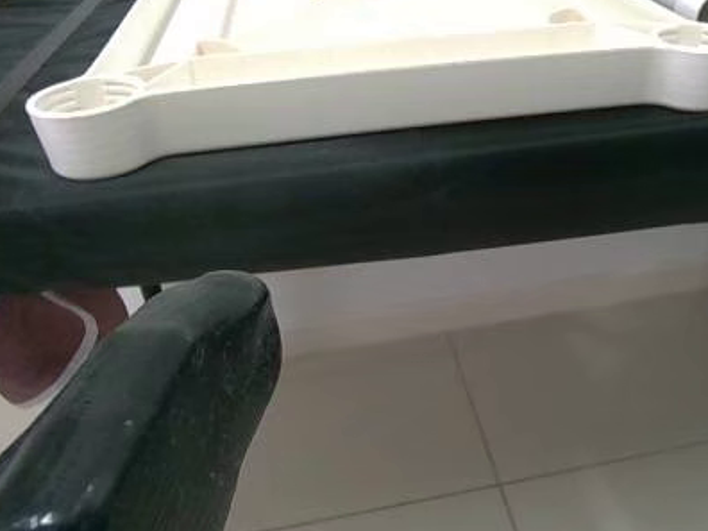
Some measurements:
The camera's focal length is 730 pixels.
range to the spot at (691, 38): 32.8cm.
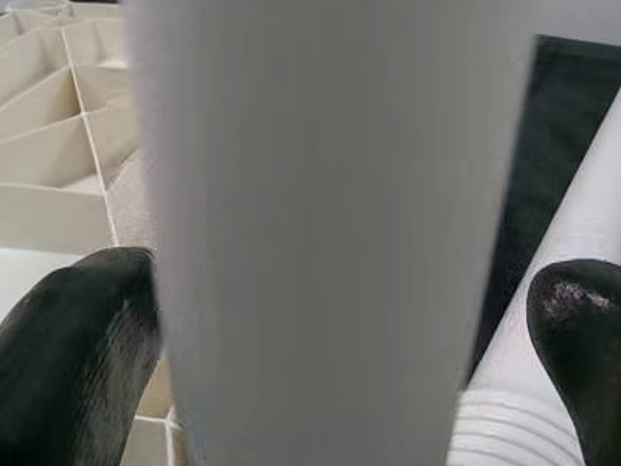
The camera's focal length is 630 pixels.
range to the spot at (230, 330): 6.4cm.
